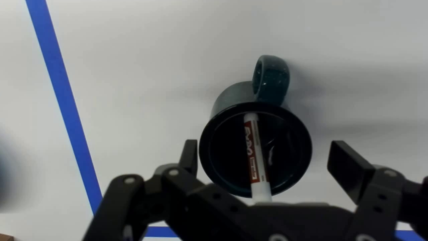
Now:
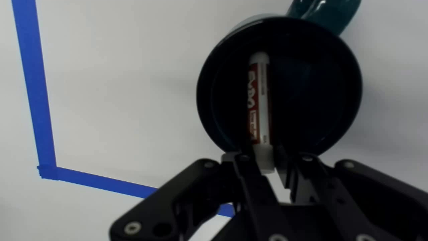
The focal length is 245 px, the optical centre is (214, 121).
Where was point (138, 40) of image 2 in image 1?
[151, 120]
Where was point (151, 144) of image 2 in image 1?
hidden
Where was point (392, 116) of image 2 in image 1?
[360, 129]
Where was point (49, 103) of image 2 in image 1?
[97, 178]
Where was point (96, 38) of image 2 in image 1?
[122, 125]
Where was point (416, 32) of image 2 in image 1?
[352, 67]
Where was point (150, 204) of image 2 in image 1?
on the gripper
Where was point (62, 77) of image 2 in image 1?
[102, 157]
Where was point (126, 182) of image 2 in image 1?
[165, 226]
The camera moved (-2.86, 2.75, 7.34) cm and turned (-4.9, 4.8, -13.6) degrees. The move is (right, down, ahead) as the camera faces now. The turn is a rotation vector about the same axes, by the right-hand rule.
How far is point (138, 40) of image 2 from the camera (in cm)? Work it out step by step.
Same point in image 1: (151, 120)
Lens distortion: small
Without the rotation = (151, 120) rotated by (4.9, -4.8, 13.6) degrees = (133, 81)
Shift in y = 81 - 40 = 41 px
Pixels from centre = 81 - 121 = -40 px
Depth = (focal length · move down - pixels from centre · move ahead) / shift = (245 · 2.75 - (-40) · 7.34) / 41 = (673.75 - (-293.6)) / 41 = 967.35 / 41 = 23.6 cm
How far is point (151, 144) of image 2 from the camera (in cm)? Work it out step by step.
Same point in image 1: hidden, so can't triangulate
Depth ≈ 29.4 cm
